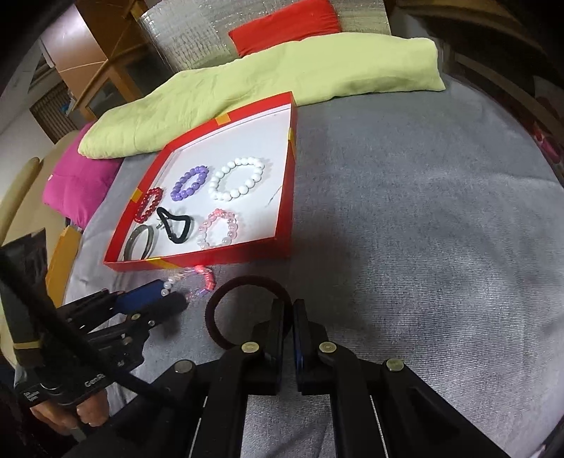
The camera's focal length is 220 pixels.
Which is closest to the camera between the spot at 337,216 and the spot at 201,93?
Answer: the spot at 337,216
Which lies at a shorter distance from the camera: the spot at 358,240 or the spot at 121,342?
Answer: the spot at 121,342
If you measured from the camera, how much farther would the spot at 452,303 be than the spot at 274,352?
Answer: 3.2 centimeters
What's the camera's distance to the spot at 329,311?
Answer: 13.5 centimeters
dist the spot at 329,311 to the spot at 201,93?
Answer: 45.0 centimeters
